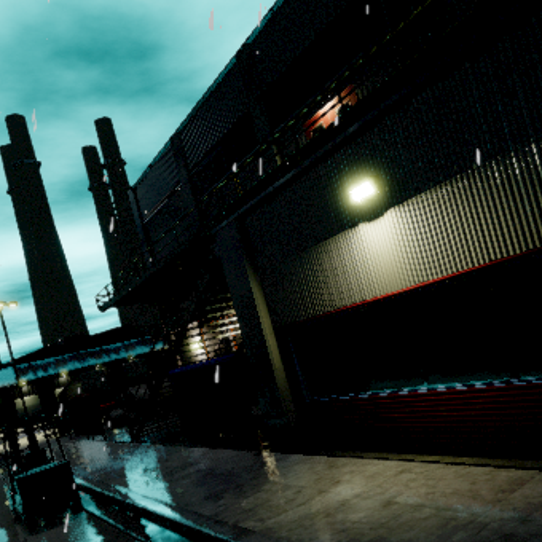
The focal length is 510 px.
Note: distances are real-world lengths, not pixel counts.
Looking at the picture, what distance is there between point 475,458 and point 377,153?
4.61m

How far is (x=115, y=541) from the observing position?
25.9 ft

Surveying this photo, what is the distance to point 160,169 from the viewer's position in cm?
3256

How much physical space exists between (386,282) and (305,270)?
1.97 metres

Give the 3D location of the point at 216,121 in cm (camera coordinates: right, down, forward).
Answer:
(-270, -724, 2649)

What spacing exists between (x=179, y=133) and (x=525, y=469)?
27076 millimetres

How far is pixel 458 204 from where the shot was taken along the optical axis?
6704 mm

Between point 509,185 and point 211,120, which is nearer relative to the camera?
point 509,185

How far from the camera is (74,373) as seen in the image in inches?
2782

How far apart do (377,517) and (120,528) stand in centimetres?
507

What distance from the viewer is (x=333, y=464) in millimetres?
8037

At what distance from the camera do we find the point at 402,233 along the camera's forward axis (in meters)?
7.51

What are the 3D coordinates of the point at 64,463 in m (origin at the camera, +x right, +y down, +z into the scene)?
(-4.33, 4.06, 10.42)

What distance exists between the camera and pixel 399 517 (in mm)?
5251

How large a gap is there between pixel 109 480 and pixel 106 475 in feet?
2.83

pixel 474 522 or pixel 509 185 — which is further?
pixel 509 185

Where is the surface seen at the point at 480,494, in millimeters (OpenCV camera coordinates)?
(2297, 2456, 5273)

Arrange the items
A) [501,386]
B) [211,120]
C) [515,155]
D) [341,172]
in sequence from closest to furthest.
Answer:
[515,155]
[501,386]
[341,172]
[211,120]

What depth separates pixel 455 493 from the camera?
550cm

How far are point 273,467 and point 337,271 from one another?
12.2 feet

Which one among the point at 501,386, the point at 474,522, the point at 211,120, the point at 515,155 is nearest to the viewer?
the point at 474,522

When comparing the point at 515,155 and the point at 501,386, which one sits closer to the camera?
the point at 515,155

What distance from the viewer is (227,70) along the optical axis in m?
24.9
